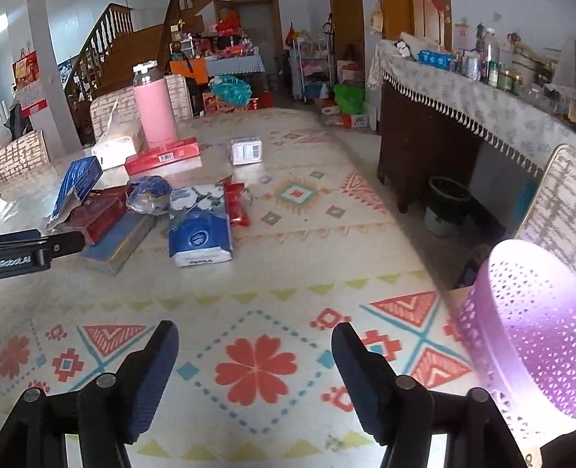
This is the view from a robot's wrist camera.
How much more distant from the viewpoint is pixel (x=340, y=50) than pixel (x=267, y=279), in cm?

~296.8 cm

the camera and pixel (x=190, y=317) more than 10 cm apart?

yes

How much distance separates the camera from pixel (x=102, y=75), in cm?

~295.2 cm

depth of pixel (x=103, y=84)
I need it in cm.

~296.3 cm

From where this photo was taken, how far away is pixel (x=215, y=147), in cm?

~47.8 cm

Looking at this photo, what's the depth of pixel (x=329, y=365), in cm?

~17.1 cm

